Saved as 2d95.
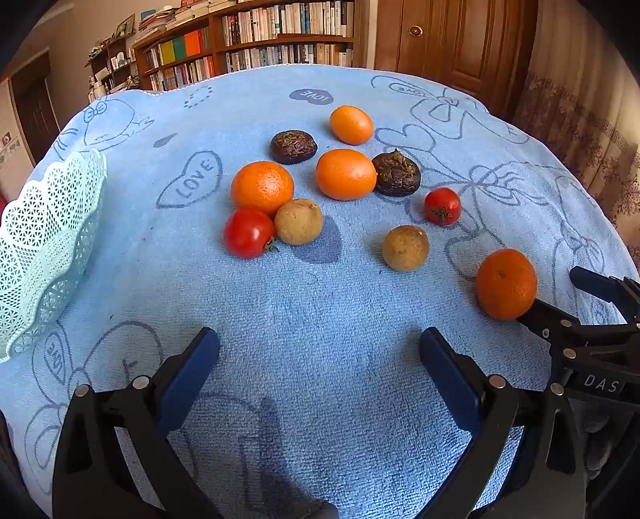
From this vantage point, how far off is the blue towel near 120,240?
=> 14.6 cm
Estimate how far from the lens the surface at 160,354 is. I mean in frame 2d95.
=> 10.3 cm
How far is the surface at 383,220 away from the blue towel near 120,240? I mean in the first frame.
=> 19.8 cm
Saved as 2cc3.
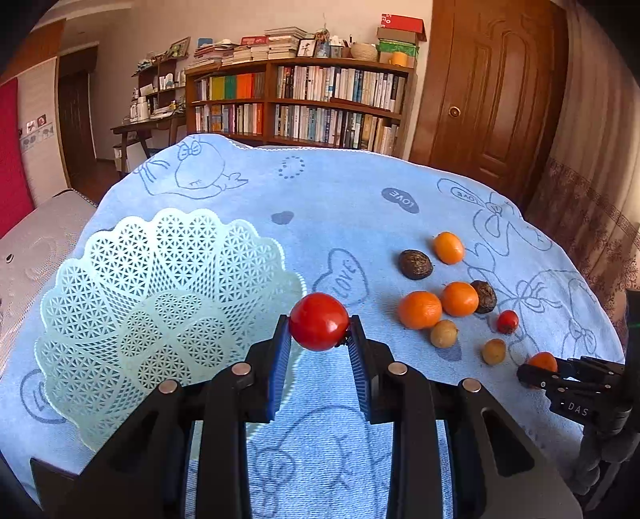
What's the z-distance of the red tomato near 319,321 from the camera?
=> 11.3 cm
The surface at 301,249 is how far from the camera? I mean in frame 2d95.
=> 14.4 cm
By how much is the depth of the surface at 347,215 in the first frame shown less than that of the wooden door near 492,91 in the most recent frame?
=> 69.8 cm
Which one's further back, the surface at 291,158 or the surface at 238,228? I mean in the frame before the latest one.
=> the surface at 291,158
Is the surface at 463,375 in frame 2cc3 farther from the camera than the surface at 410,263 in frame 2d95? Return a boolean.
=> true
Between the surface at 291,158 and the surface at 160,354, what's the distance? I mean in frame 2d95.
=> 17.1 cm
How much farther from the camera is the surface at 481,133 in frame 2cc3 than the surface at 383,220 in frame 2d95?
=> 88.2 cm
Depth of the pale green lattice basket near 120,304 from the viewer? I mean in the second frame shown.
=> 17.3 cm
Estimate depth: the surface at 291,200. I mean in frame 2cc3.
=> 36.2 cm
